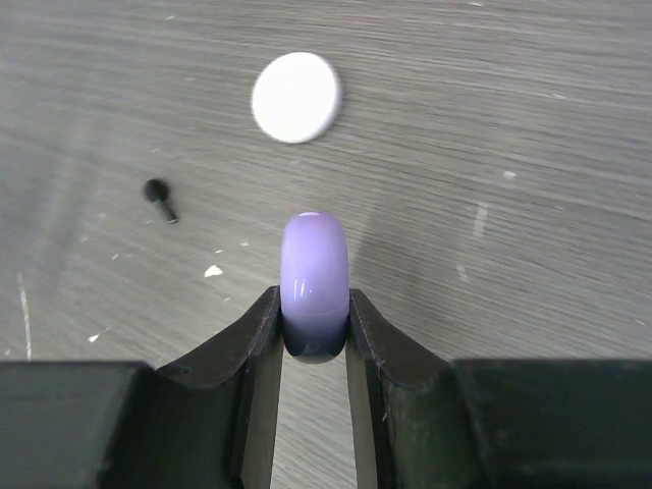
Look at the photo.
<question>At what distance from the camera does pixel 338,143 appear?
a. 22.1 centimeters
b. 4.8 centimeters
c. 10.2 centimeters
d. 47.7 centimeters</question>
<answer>a</answer>
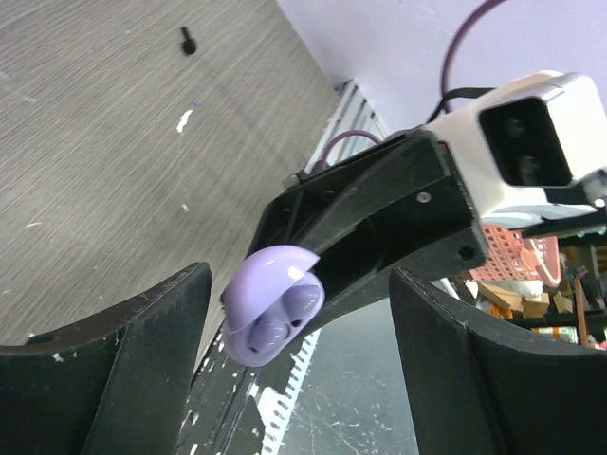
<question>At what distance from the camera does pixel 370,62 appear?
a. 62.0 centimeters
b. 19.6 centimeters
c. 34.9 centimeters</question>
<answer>a</answer>
